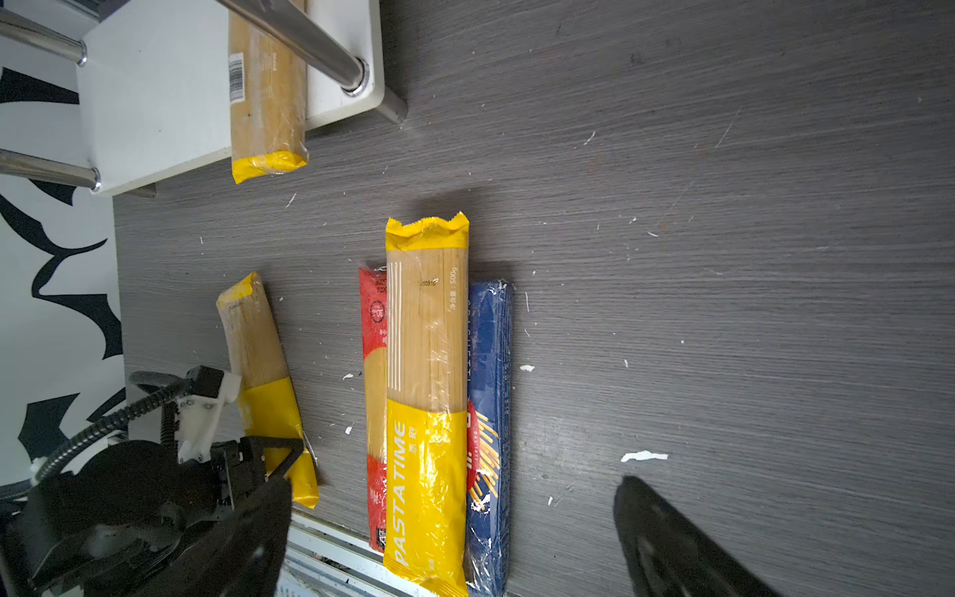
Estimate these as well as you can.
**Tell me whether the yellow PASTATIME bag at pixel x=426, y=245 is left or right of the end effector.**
Confirmed: left.

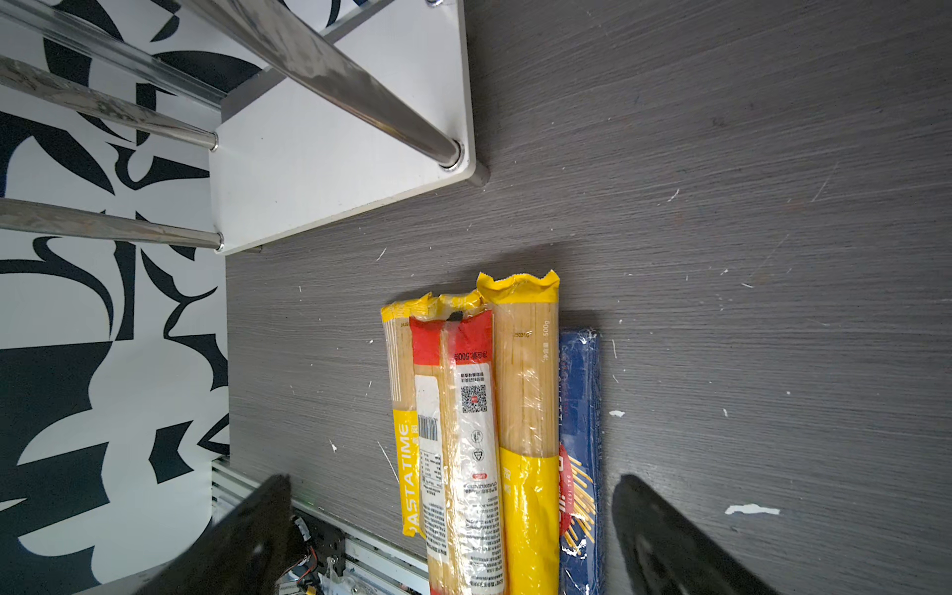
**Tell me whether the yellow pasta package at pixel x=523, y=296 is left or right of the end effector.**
Confirmed: right.

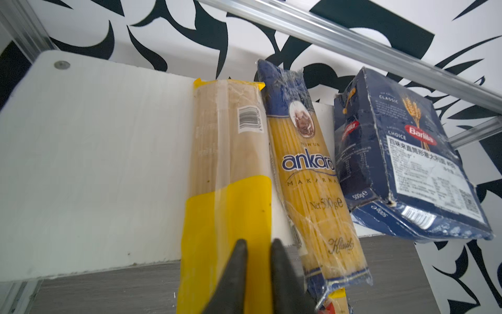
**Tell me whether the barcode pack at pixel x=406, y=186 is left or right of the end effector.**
Confirmed: right.

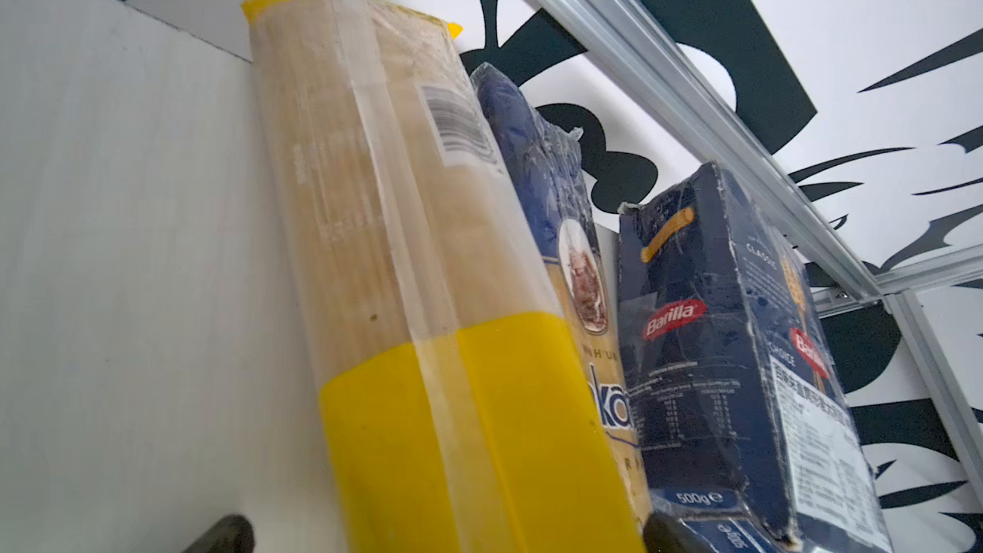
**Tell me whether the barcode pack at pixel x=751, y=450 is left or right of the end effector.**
Confirmed: right.

